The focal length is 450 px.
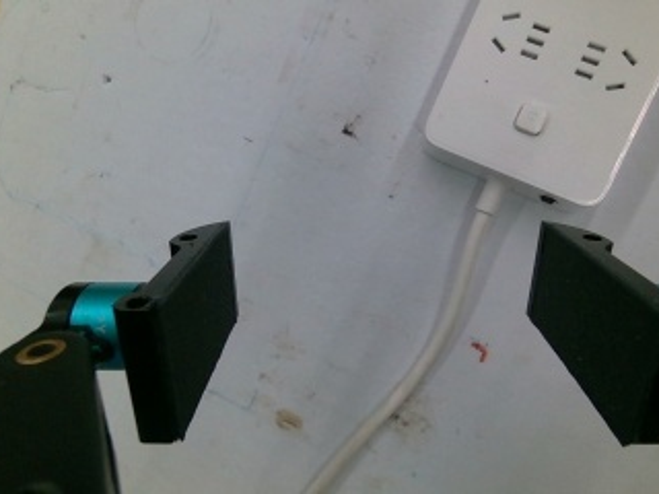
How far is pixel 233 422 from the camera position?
0.259 m

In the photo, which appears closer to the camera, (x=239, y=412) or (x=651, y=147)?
(x=651, y=147)

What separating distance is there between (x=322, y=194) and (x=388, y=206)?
0.037 m

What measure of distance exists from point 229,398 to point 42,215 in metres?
0.166

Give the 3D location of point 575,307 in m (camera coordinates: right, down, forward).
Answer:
(0.053, 0.013, 0.095)

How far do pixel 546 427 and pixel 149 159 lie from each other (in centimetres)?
26.5

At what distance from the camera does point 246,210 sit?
10.08 inches

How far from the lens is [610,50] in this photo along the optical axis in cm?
19.0

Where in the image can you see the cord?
[443,338]

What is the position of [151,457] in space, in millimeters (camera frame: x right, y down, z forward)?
(-107, 127, 270)

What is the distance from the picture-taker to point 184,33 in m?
0.264

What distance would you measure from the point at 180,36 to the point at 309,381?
0.702 feet

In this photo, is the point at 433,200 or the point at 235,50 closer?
the point at 433,200

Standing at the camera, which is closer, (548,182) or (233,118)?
(548,182)

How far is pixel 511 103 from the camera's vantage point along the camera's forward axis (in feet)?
0.650

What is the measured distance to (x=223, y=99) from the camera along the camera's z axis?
10.19 inches

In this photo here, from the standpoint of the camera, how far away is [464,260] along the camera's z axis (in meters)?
0.219

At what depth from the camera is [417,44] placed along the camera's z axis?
9.29 inches
